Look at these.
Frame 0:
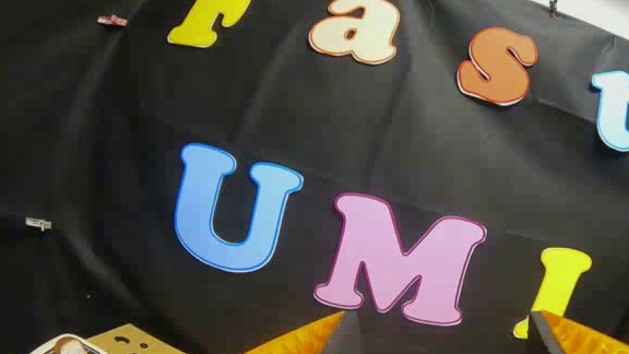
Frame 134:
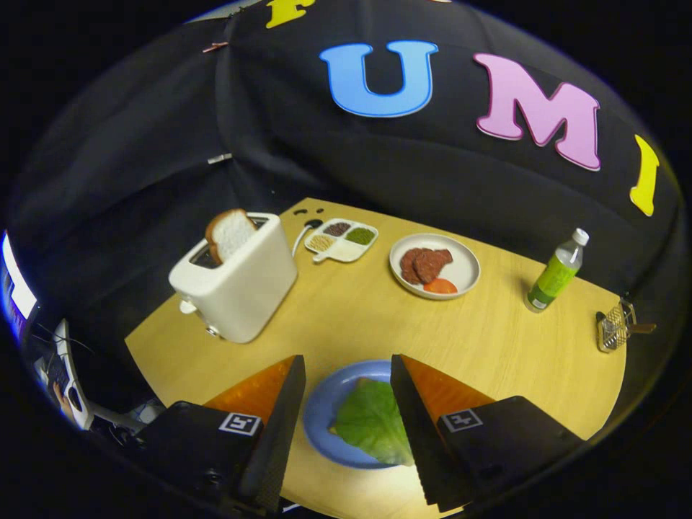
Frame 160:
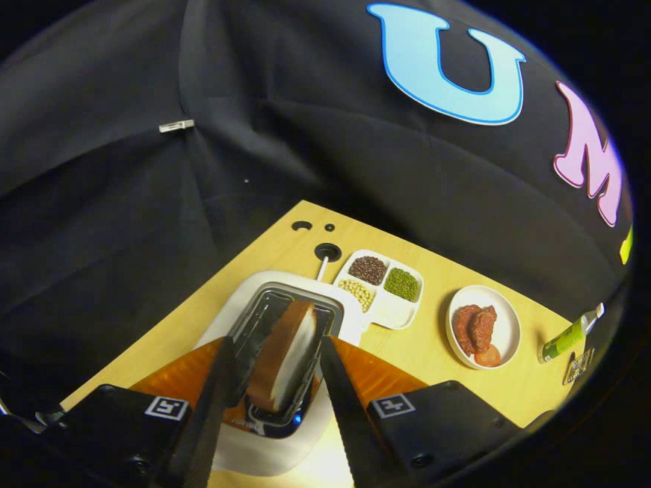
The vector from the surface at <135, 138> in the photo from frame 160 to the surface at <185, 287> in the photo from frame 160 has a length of 588 mm.
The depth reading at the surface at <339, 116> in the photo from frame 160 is 465 mm.
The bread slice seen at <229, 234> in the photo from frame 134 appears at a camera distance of 329 mm.
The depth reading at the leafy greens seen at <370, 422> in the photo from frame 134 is 218 mm.
